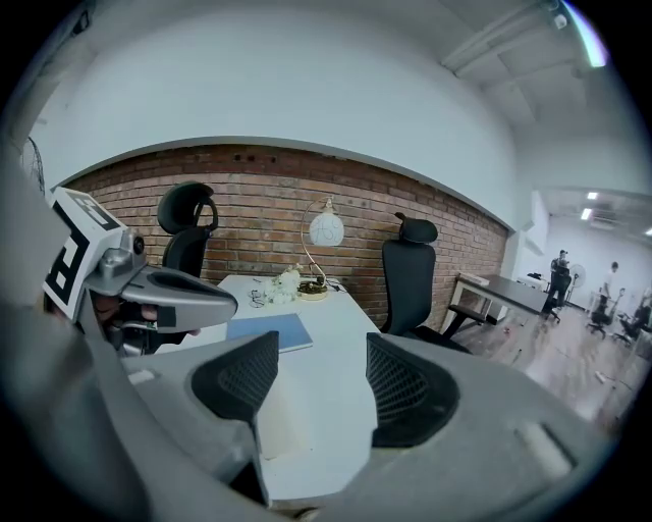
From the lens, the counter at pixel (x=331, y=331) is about 43 centimetres away.
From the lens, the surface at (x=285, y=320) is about 44 centimetres away.
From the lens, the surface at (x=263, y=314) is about 47 centimetres away.
